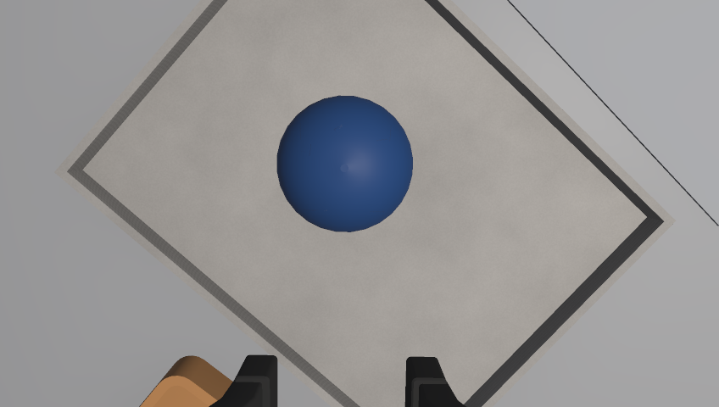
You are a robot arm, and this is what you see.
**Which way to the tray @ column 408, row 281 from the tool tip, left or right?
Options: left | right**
right

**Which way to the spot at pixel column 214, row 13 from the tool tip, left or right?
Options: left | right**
left

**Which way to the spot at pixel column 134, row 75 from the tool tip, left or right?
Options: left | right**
left

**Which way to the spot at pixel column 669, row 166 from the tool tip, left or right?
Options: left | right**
right

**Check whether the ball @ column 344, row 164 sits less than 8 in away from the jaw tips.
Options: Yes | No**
Yes

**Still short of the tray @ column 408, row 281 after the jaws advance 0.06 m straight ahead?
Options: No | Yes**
Yes

